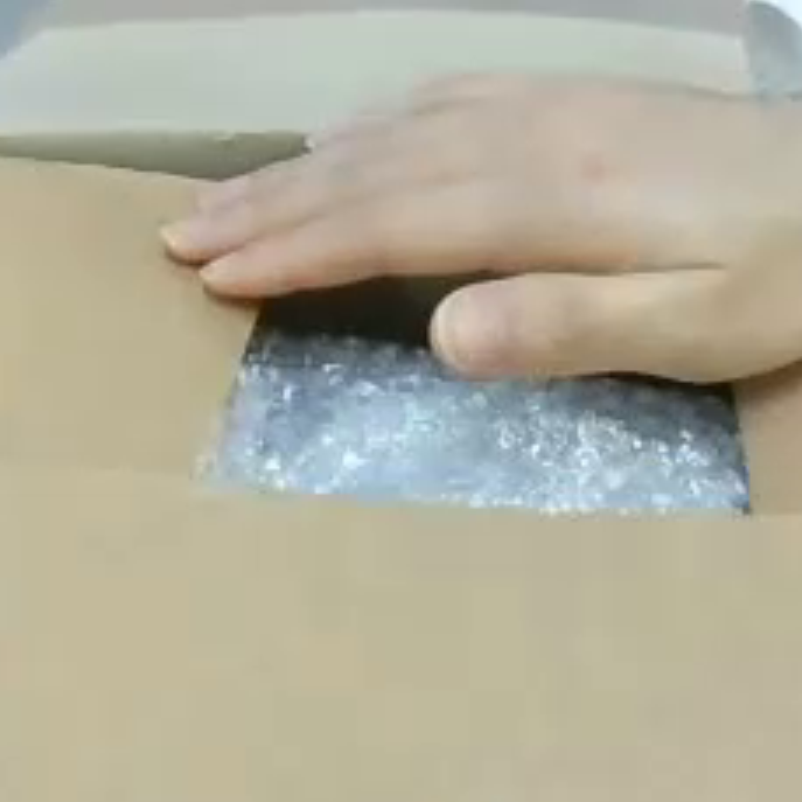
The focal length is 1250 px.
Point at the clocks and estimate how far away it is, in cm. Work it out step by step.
Position in the image: (485, 425)
Edges: (235, 382), (738, 418)
Size in pixels = sqrt((738 - 235)^2 + (418 - 382)^2) = 504 px
Physical size: about 10.6 cm
Distance from the camera = focal length * physical size / size in pixels = 1250 * 10.6 / 504 = 26.3 cm
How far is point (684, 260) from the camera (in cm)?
25.1
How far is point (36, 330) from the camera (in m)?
0.262
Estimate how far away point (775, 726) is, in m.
0.176
